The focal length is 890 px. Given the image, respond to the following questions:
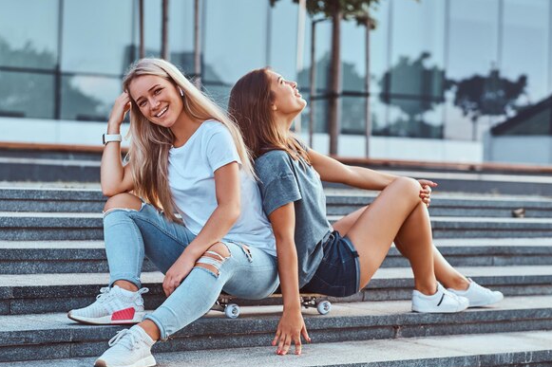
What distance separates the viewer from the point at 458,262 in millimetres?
6119

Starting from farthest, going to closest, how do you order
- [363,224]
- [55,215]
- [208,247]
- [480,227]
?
[480,227] → [55,215] → [363,224] → [208,247]

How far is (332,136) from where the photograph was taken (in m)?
11.4

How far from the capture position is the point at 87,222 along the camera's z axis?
5.48 meters

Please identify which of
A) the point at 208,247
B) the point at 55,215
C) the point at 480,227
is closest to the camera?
the point at 208,247

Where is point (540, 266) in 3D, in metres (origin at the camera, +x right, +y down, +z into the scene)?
(1.92, 0.60, 6.48)

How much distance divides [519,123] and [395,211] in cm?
1648

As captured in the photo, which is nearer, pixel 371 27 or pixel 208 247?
pixel 208 247

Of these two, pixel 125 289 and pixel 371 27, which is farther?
pixel 371 27

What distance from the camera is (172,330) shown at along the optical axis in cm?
350

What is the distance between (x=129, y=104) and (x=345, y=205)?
119 inches

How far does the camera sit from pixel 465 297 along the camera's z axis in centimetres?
490

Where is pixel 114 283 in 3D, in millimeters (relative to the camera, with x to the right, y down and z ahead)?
(-689, 425, 3805)

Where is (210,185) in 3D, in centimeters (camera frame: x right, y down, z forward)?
(-29, 1, 393)

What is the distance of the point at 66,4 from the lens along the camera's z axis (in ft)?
49.3

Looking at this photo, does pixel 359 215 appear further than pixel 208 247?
Yes

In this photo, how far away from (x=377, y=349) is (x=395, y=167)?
682 centimetres

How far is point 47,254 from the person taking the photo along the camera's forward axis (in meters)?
4.83

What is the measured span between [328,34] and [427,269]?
13.2m

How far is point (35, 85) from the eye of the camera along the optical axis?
1524 centimetres

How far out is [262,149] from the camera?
406 centimetres

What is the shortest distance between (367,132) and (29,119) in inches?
249

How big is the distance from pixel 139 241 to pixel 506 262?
132 inches
